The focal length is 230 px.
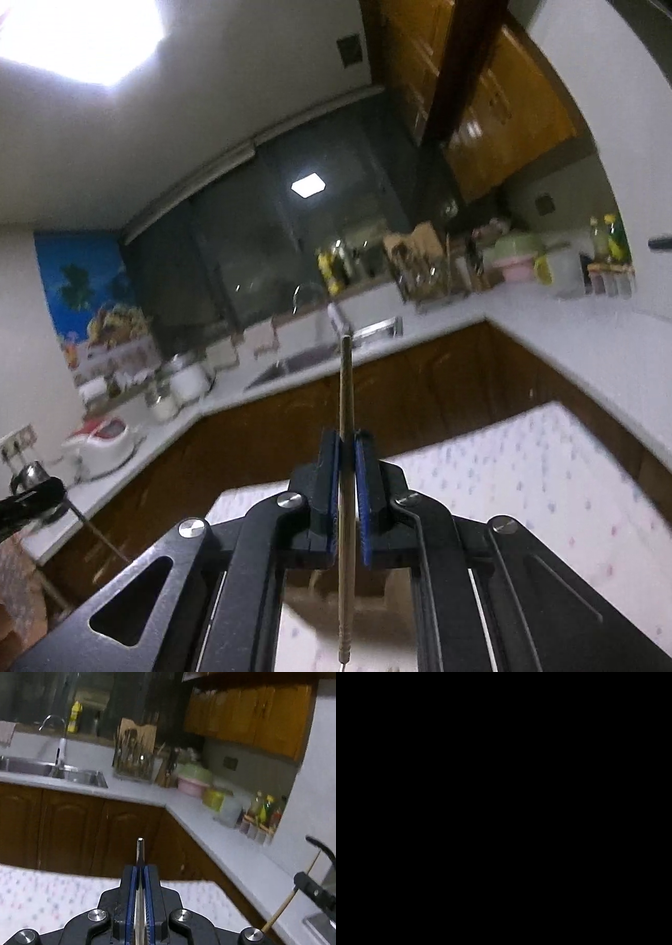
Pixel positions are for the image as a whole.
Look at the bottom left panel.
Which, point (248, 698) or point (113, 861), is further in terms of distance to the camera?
point (113, 861)

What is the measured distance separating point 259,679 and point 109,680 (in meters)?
1.189

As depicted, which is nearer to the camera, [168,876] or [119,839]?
[168,876]

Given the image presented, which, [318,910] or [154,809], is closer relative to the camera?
[318,910]

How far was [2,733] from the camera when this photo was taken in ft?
4.342

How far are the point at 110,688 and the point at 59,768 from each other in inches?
31.39

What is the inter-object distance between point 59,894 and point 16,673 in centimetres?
183.6

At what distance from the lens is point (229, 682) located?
4.508 ft

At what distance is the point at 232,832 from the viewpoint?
1.218 metres

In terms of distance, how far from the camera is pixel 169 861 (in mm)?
1247

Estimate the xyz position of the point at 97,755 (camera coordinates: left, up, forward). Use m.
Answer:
(0.527, 0.400, 1.669)

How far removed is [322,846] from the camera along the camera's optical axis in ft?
2.039

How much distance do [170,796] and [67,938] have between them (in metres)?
1.548

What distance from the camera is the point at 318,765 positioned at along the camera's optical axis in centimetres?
83.0

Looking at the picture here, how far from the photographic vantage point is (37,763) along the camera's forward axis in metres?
1.422

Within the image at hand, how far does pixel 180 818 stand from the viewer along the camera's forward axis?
3.922 feet

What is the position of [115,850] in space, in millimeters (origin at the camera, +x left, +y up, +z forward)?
(323, -263, 1401)
